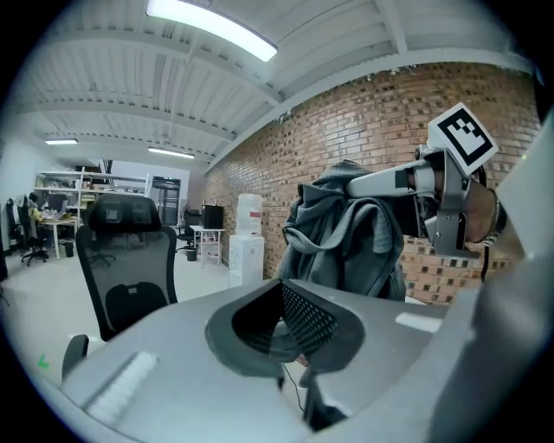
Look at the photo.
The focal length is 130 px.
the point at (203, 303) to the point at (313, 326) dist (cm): 6.8
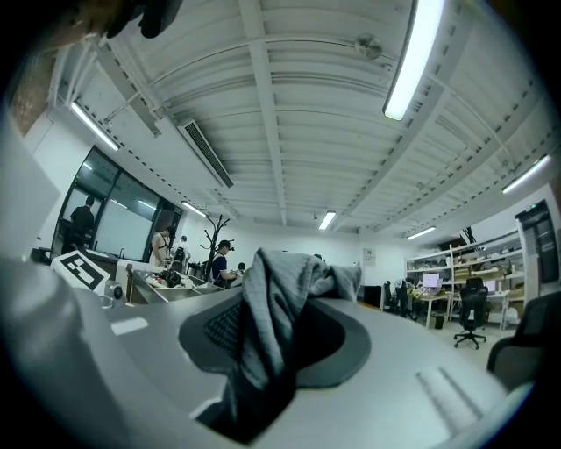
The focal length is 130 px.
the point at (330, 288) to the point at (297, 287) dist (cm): 2.6
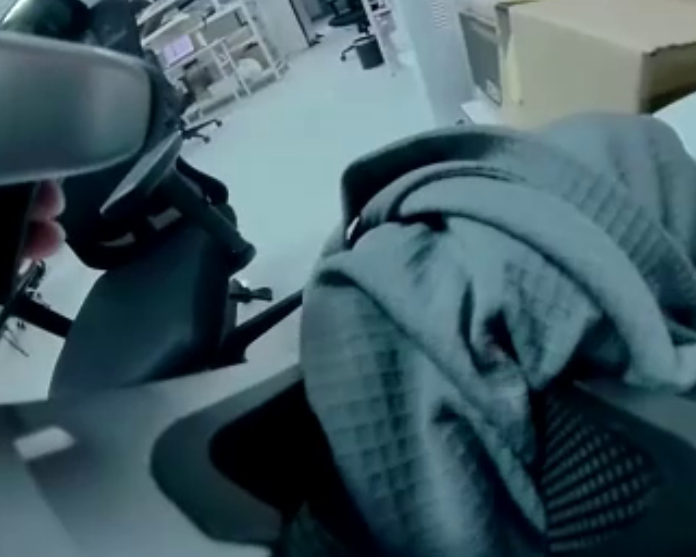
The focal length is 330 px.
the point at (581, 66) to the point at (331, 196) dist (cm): 129.3
